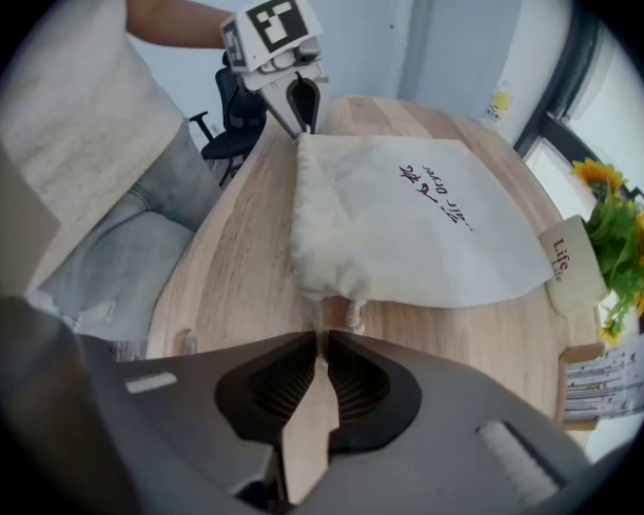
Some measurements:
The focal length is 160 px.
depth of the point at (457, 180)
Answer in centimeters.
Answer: I'd estimate 15.5 cm.
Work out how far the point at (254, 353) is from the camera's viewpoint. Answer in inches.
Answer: Roughly 2.6 in from the viewpoint.
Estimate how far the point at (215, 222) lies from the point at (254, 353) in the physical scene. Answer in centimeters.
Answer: 15.5 cm or so.
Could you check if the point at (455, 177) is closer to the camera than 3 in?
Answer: no
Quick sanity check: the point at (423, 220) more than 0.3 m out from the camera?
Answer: no
